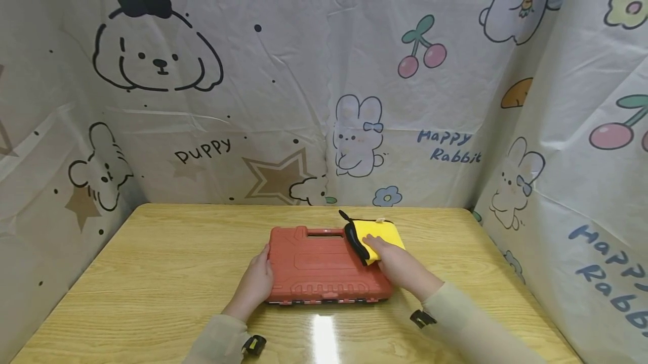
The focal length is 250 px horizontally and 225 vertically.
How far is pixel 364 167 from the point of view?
2.372 feet

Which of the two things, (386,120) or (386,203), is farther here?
(386,203)

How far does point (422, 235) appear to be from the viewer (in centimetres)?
72.7

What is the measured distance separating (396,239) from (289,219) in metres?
0.294

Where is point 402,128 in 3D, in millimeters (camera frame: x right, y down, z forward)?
(191, -157, 665)

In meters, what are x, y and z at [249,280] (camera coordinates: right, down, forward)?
(-0.148, 0.200, 0.464)

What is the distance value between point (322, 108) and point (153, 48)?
13.76 inches

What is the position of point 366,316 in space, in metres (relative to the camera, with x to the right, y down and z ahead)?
(0.076, 0.307, 0.517)

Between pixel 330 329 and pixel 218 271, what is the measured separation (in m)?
0.280

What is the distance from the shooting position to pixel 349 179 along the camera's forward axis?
2.427 feet

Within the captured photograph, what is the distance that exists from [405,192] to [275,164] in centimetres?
40.5

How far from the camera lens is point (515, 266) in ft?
2.054

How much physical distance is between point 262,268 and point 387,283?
0.259 metres

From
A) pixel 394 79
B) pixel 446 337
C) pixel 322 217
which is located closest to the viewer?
pixel 446 337

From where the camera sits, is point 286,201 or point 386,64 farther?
point 286,201

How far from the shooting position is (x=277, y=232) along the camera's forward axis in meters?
0.606

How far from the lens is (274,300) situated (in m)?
0.486

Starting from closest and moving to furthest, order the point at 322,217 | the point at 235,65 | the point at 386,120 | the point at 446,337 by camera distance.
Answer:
the point at 446,337
the point at 235,65
the point at 386,120
the point at 322,217

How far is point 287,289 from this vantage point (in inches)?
19.32

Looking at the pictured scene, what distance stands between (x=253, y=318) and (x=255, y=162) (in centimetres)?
39.1

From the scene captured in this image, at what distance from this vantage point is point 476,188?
792 mm

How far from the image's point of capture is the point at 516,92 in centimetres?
63.7
